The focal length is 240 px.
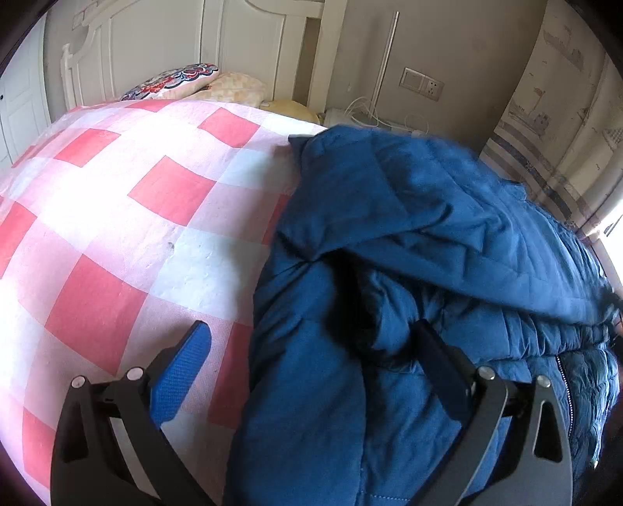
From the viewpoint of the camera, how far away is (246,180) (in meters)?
0.20

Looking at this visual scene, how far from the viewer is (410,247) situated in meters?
0.11

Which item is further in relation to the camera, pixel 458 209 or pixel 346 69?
pixel 346 69

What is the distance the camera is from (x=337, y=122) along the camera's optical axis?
716 mm

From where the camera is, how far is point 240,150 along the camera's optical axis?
0.23 metres

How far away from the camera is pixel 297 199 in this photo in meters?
0.14

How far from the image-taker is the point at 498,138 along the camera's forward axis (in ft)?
1.87

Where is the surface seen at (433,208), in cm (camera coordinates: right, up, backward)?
(6.2, 2.5, -11.0)

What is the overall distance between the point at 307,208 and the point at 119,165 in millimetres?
169

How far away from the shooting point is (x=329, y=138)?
0.591 ft

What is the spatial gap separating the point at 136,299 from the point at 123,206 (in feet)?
0.24

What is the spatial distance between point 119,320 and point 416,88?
42.07 inches

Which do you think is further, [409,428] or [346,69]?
[346,69]

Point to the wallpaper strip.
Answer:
(544, 128)

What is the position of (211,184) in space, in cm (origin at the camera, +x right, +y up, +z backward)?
(-8.6, 6.3, -19.0)

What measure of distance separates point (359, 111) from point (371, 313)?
3.043 ft

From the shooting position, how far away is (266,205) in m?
0.19

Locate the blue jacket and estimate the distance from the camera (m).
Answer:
(409,233), 0.112 m

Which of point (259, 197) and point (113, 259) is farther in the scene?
point (259, 197)
